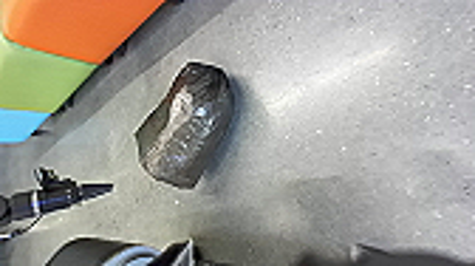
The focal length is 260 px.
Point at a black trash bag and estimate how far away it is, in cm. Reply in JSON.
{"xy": [179, 134], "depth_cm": 67.6}
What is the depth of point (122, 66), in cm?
126.4
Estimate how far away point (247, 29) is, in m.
0.809
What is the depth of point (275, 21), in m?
0.750
